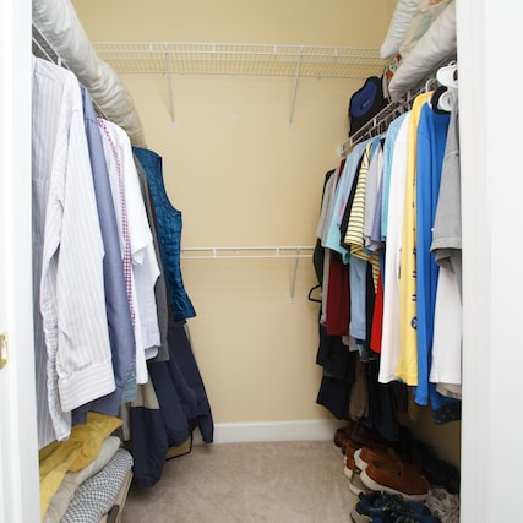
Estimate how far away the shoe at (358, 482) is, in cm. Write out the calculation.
Edges: (354, 470), (367, 492)
Actual span parallel to the image plane ≈ 11.2 cm
Span in pixels = sqrt((367 - 354)^2 + (492 - 470)^2) = 26 px
Focal length ≈ 290 px
Depth = focal length * actual span / span in pixels = 290 * 11.2 / 26 = 124.9 cm
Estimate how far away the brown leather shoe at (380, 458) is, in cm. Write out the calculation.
Edges: (355, 465), (400, 458)
Actual span parallel to the image plane ≈ 20.6 cm
Span in pixels = sqrt((400 - 355)^2 + (465 - 458)^2) = 46 px
Depth = focal length * actual span / span in pixels = 290 * 20.6 / 46 = 129.9 cm
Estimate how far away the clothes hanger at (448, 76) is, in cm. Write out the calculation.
Edges: (451, 62), (451, 89)
Actual span parallel to the image plane ≈ 6.8 cm
Span in pixels = 89 - 62 = 27 px
Depth = focal length * actual span / span in pixels = 290 * 6.8 / 27 = 73.0 cm
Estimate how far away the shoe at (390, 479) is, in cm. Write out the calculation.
Edges: (360, 469), (429, 486)
Actual span parallel to the image plane ≈ 29.7 cm
Span in pixels = sqrt((429 - 360)^2 + (486 - 469)^2) = 71 px
Depth = focal length * actual span / span in pixels = 290 * 29.7 / 71 = 121.3 cm
